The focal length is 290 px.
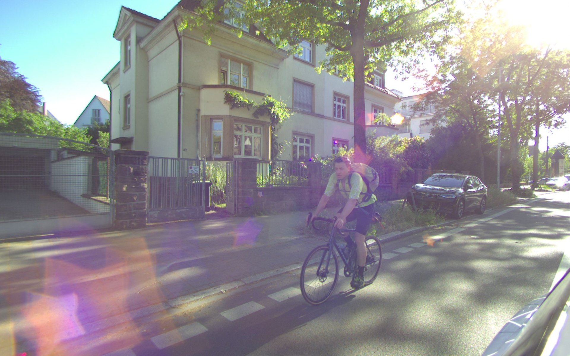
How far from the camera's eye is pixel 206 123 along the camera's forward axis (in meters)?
13.4

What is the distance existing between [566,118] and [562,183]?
275 inches

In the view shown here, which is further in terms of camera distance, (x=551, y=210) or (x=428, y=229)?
(x=551, y=210)

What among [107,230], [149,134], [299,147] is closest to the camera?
[107,230]

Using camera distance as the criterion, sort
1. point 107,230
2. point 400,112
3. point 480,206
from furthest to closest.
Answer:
point 400,112
point 480,206
point 107,230

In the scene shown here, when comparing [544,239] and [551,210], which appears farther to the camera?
[551,210]

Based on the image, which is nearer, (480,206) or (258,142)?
(480,206)

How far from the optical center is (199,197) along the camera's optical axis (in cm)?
845

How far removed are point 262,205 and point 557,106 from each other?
36.7m

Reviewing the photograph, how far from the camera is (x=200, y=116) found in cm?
1361

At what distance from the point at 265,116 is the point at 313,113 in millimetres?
5303

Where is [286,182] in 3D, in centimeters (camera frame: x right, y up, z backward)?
(23, -31, -1167)

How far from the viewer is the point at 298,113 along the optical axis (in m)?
18.2

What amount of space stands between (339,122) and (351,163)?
1790cm

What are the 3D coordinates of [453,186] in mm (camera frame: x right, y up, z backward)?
(6407, -437, -10938)

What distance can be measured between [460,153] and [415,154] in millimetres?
5639

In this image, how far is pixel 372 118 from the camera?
78.6ft

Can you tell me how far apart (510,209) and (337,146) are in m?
10.6

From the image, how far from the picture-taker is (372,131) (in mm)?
23046

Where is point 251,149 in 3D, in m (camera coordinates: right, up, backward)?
(-1.82, 1.50, -18.08)

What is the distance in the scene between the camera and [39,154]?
18715 mm

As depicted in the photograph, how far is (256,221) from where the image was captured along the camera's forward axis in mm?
8227

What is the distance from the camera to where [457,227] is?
868 cm
